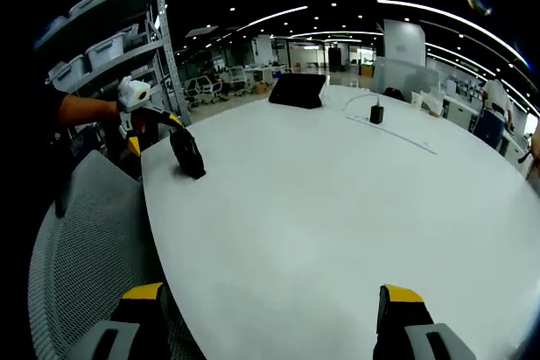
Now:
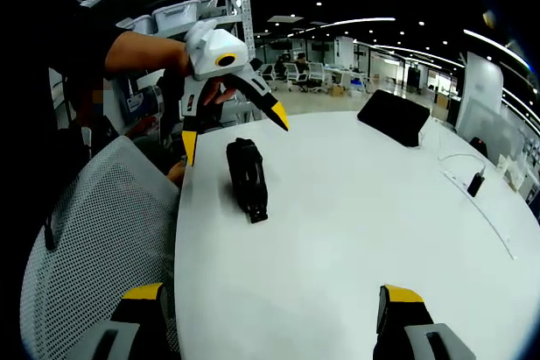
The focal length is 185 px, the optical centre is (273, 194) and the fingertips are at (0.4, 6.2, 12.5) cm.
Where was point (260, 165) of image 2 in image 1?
[193, 141]
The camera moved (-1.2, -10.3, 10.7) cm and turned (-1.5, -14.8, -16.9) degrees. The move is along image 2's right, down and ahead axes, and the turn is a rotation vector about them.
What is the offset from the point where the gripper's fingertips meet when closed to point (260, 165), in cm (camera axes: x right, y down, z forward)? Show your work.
Same point in image 1: (193, 141)
Lens distortion: too large to triangulate
Estimated depth: about 24.8 cm
Right of the camera = (x - centre x) * depth / focal length = (260 - 273) * 24.8 / 185 = -1.7 cm
Down from the camera = (y - centre y) * depth / focal length = (165 - 194) * 24.8 / 185 = -3.9 cm
Offset = (right, down, depth) - fingertips = (-1.7, -3.9, 24.8) - (0.4, 6.2, 12.5) = (-2.1, -10.1, 12.3) cm
Between the fingers? no
